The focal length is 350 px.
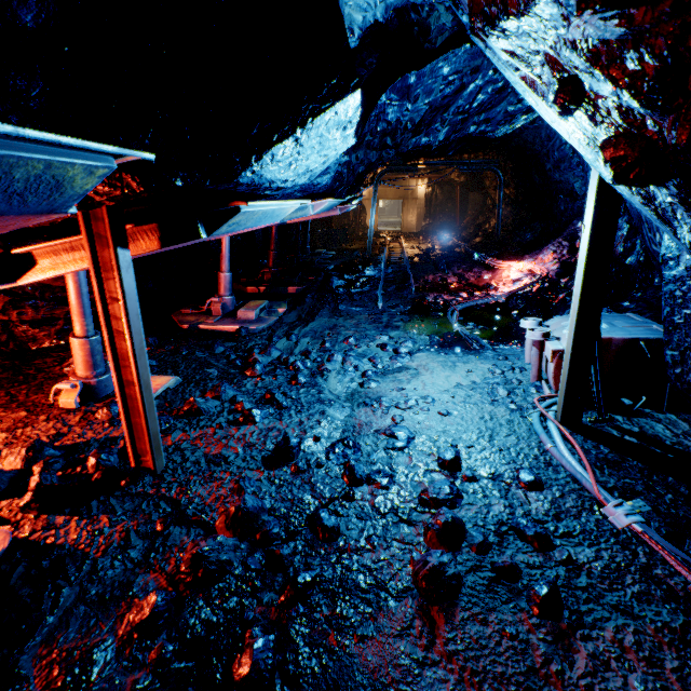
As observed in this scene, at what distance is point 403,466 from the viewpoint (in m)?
3.05

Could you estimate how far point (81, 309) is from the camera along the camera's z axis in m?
3.46

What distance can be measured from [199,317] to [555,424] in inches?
237

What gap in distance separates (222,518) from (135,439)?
977 millimetres

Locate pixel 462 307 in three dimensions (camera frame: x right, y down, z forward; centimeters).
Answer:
(261, -86, 771)

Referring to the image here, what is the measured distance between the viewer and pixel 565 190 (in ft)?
32.7

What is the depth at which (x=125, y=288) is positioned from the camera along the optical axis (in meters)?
2.20

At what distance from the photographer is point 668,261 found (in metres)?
2.87

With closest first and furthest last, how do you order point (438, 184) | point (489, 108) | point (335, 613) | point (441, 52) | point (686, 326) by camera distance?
point (335, 613) < point (686, 326) < point (441, 52) < point (489, 108) < point (438, 184)

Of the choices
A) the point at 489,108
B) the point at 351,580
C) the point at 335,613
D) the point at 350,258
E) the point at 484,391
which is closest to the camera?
the point at 335,613

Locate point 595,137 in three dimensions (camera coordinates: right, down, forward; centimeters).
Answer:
(94, -78, 130)

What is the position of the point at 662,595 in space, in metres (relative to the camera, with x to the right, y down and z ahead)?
(1.87, 1.48, 2.04)

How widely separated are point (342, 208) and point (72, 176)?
24.2ft

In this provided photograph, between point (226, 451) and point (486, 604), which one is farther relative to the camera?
point (226, 451)

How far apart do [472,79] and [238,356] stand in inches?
226

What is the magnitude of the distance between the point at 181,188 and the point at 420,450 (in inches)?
110

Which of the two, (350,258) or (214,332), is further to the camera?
(350,258)

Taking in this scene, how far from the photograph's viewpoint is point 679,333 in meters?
3.06

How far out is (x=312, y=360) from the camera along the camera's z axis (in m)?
5.25

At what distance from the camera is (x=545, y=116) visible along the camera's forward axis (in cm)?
208

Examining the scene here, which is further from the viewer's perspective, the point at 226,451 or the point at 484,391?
the point at 484,391

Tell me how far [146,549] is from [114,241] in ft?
6.48

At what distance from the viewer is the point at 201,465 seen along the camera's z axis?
2.93 metres
